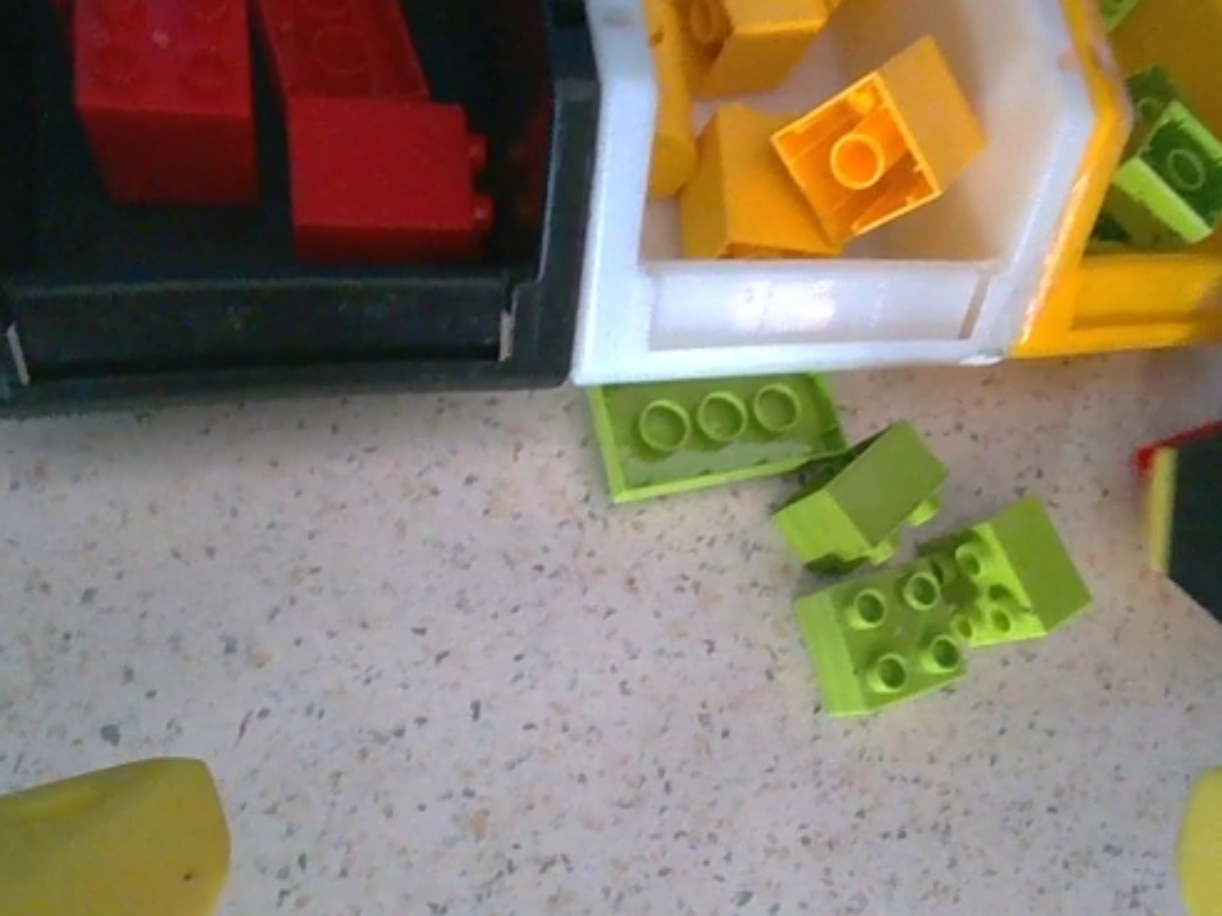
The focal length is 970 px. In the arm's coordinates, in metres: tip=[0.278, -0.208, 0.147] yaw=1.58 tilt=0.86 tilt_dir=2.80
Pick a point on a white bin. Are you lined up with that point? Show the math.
White bin: pixel (785, 309)
Spot straight below the gripper: (473, 796)
Gap right in the image ≈ 0.058 m
Gap up in the image ≈ 0.109 m
Image right, in the arm's axes = (cos(yaw), sin(yaw)) = (cos(1.58), sin(1.58)) = (-0.009, 1.000)
Image up, in the arm's axes = (-sin(yaw), cos(yaw)) = (-1.000, -0.009)
Move = gap right · image right + gap up · image up = 0.058 · (-0.009, 1.000) + 0.109 · (-1.000, -0.009) = (-0.110, 0.057) m
Goal = tip + move = (0.278, -0.208) + (-0.110, 0.057) = (0.168, -0.151) m
Distance to move = √((-0.110)² + 0.057²) = 0.124 m
Lined up (within 0.02 m)? 0.124 ≥ 0.02, so no
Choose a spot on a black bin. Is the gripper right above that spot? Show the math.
Black bin: pixel (265, 322)
Spot straight below the gripper: (473, 796)
Gap right in the image ≈ -0.053 m
Gap up in the image ≈ 0.088 m
Image right, in the arm's axes = (cos(yaw), sin(yaw)) = (cos(1.58), sin(1.58)) = (-0.009, 1.000)
Image up, in the arm's axes = (-sin(yaw), cos(yaw)) = (-1.000, -0.009)
Move = gap right · image right + gap up · image up = -0.053 · (-0.009, 1.000) + 0.088 · (-1.000, -0.009) = (-0.088, -0.054) m
Goal = tip + move = (0.278, -0.208) + (-0.088, -0.054) = (0.190, -0.262) m
Distance to move = √((-0.088)² + (-0.054)²) = 0.103 m
Lined up (within 0.02 m)? 0.103 ≥ 0.02, so no
